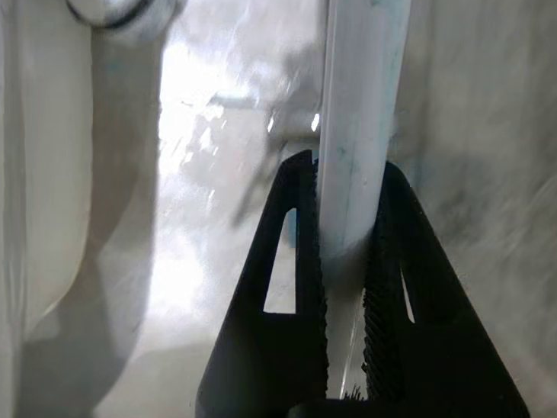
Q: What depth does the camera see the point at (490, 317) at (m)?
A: 0.749m
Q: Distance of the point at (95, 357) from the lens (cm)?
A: 70.6cm
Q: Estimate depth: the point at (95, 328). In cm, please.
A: 69.7cm
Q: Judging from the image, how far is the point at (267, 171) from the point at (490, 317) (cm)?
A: 41.3cm
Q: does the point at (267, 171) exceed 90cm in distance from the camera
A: nope
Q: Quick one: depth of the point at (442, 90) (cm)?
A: 66.7cm
